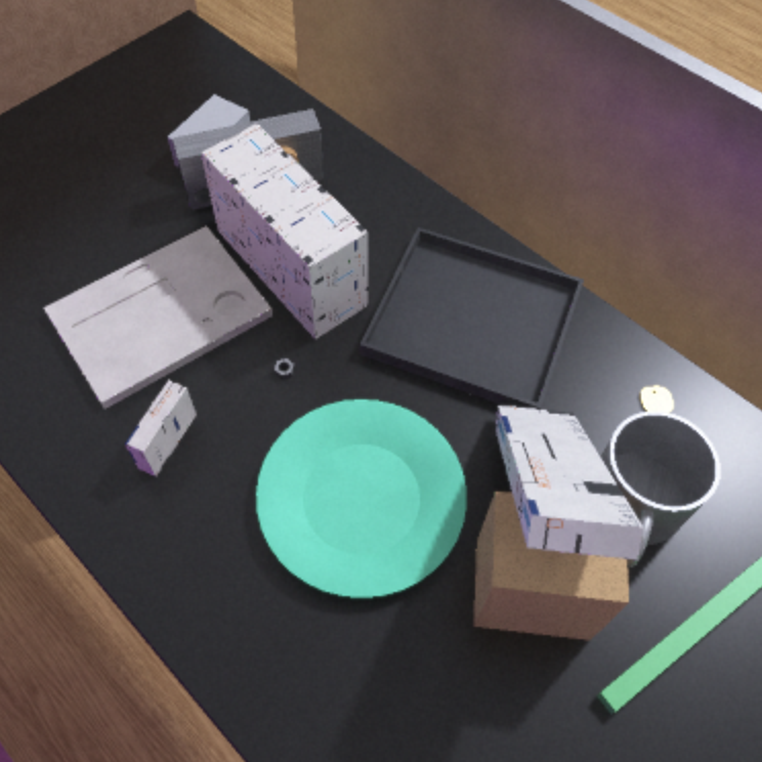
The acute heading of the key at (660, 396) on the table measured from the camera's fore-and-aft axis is 8 degrees.
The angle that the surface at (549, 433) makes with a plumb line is 45 degrees.
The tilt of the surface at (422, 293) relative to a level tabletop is 0 degrees.
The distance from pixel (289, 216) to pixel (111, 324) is 21 centimeters.
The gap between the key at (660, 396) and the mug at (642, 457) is 2 centimeters.
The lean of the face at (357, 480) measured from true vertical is 90 degrees.
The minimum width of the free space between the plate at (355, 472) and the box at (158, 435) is 8 centimeters.
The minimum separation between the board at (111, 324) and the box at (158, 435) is 4 centimeters.
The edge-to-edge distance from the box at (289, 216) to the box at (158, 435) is 13 centimeters.
